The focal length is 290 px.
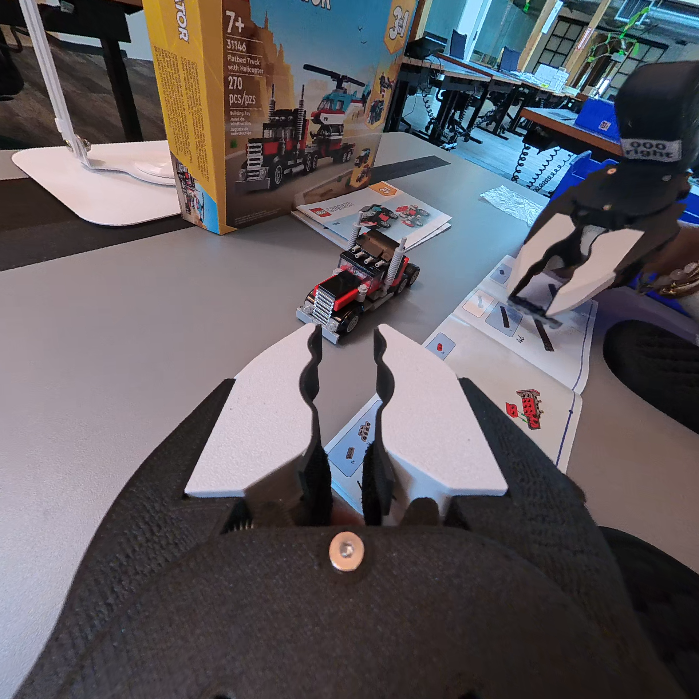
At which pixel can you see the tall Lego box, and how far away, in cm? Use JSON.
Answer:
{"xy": [272, 106], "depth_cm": 24.4}

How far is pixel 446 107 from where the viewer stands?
10.970ft

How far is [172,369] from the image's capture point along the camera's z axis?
0.586 feet

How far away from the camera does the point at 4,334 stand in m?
0.169

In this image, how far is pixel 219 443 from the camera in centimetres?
7.2

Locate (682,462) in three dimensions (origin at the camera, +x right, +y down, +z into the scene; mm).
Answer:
(254, 86, 224)

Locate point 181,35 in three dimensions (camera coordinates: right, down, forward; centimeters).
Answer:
(-10.6, -19.7, 18.5)

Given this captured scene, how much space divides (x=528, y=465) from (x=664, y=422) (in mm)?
292

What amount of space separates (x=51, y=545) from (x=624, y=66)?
8399mm

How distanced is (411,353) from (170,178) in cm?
34.6

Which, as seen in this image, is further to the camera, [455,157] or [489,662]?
[455,157]

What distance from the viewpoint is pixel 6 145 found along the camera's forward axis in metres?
1.317

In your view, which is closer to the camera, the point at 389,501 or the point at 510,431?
the point at 510,431

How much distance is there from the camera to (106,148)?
1.090 ft

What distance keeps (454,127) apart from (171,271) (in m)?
4.837

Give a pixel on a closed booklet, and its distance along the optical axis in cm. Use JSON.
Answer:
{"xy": [378, 215], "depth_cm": 38.7}

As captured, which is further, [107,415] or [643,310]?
[643,310]

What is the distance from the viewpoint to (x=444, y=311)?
28.3 cm

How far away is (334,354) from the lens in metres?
0.216
